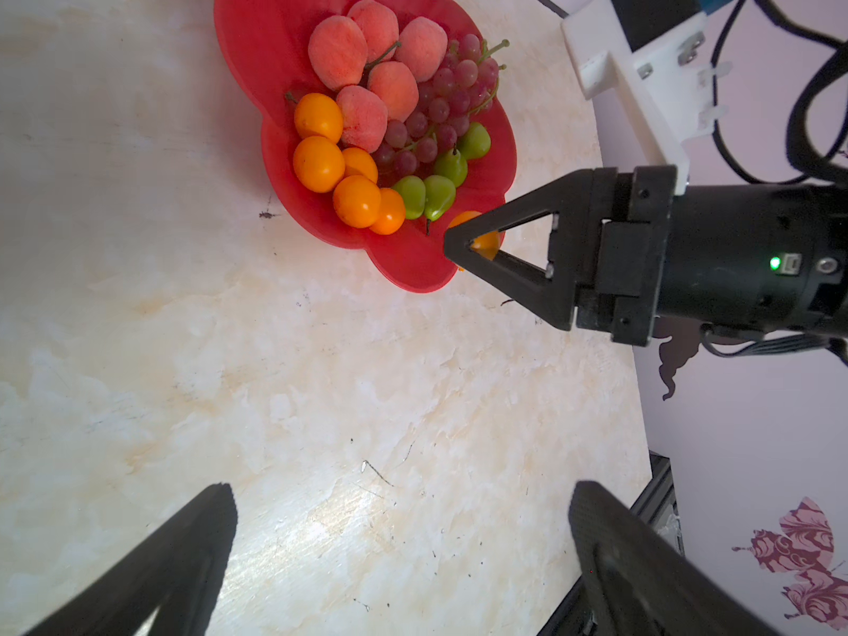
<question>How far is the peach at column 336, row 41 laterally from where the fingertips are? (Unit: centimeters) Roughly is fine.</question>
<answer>Left by 4 centimeters.</answer>
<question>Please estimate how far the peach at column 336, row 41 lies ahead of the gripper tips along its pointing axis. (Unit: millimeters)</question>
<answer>Approximately 225 millimeters.</answer>
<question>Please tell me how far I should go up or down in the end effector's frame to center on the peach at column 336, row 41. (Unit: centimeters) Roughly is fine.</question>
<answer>Up by 13 centimeters.</answer>
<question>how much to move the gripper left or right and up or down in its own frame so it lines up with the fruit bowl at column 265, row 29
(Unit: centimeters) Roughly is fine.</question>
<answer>Left by 8 centimeters; up by 13 centimeters.</answer>
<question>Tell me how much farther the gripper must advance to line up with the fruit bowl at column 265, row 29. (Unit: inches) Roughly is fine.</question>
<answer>Approximately 8 inches.</answer>
